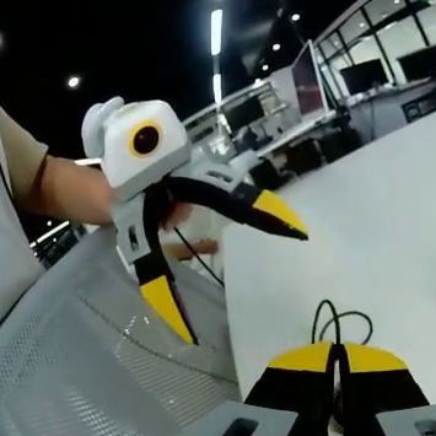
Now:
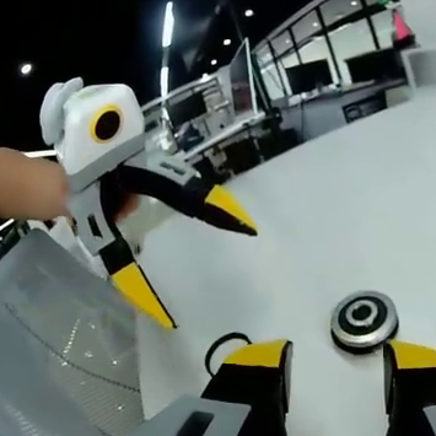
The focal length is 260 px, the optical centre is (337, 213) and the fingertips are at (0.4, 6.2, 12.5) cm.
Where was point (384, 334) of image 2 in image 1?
out of view
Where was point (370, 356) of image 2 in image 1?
out of view
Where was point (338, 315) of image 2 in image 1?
out of view
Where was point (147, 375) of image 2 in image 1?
[242, 359]
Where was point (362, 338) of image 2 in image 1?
out of view
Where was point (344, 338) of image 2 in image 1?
out of view
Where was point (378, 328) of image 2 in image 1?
out of view
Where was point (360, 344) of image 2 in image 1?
out of view
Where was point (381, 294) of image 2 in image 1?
out of view
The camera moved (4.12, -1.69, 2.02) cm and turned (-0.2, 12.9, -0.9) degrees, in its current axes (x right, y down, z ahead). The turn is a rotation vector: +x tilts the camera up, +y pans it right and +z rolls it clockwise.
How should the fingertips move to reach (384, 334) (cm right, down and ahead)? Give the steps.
Match in image 1: out of view, so can't triangulate
Depth by eye ≈ 13.6 cm
Right of the camera ≈ 2.7 cm
Down from the camera ≈ 6.9 cm
Offset = (right, down, depth) − fingertips = (2.7, 6.9, 13.6) − (0.4, 6.2, 12.5) = (2.3, 0.7, 1.1) cm
If I closed now, would that point be between the fingertips? maybe
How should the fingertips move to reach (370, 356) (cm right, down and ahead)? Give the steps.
Match in image 1: out of view, so can't triangulate
Depth by eye ≈ 14.2 cm
Right of the camera ≈ 2.0 cm
Down from the camera ≈ 8.8 cm
Offset = (right, down, depth) − fingertips = (2.0, 8.8, 14.2) − (0.4, 6.2, 12.5) = (1.6, 2.6, 1.7) cm
If I closed now, would that point be between the fingertips? no
